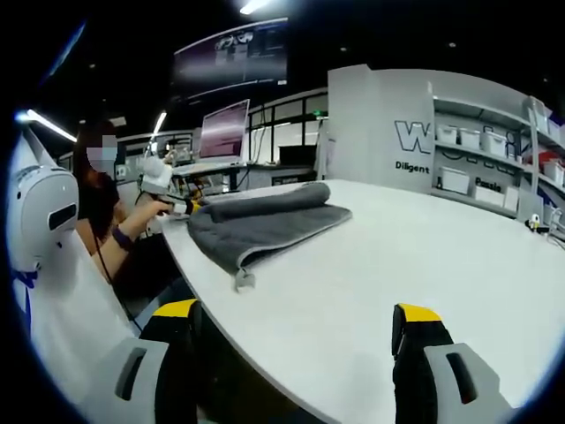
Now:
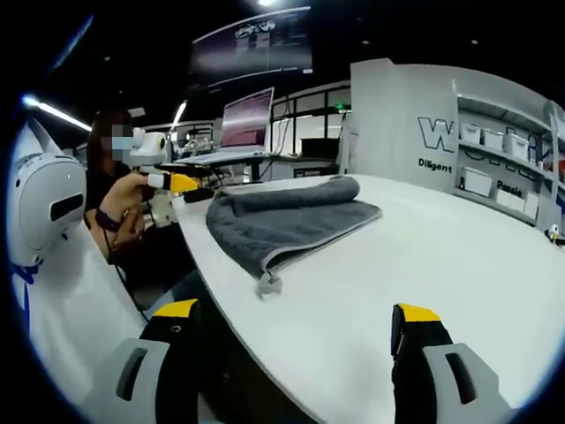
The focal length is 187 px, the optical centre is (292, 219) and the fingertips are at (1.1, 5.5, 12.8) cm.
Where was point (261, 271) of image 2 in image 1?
[237, 268]
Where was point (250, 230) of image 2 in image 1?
[227, 234]
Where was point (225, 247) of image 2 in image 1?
[205, 250]
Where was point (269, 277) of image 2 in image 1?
[244, 273]
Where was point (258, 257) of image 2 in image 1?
[234, 257]
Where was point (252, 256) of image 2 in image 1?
[228, 256]
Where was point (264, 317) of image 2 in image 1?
[242, 311]
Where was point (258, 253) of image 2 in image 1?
[233, 253]
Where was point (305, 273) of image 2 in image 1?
[277, 271]
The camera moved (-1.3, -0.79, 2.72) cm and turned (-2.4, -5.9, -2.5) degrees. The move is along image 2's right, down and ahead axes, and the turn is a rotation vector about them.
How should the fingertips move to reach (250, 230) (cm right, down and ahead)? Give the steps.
Match in image 1: (227, 234)
Lens distortion: small
With the camera's turn undone = (227, 234) rotated by (2.4, 5.9, 2.5) degrees = (248, 223)
Parallax in y = 223 − 230 = -7 px, too small to triangulate
Depth ≈ 28.1 cm
Right of the camera ≈ -6.5 cm
Down from the camera ≈ 1.6 cm
From the fingertips = (right, down, depth) − fingertips = (-6.5, 1.6, 28.1) − (1.1, 5.5, 12.8) = (-7.6, -3.9, 15.3) cm
Is that point where the fingertips would close? no
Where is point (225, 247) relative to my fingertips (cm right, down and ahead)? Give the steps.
Match in image 1: (205, 250)
Lens distortion: small
With the camera's turn undone = (205, 250) rotated by (2.4, 5.9, 2.5) degrees = (227, 238)
Parallax in y = 238 − 247 = -9 px, too small to triangulate
Depth ≈ 26.0 cm
Right of the camera ≈ -9.8 cm
Down from the camera ≈ 4.1 cm
From the fingertips = (right, down, depth) − fingertips = (-9.8, 4.1, 26.0) − (1.1, 5.5, 12.8) = (-10.9, -1.4, 13.2) cm
Is that point where the fingertips would close? no
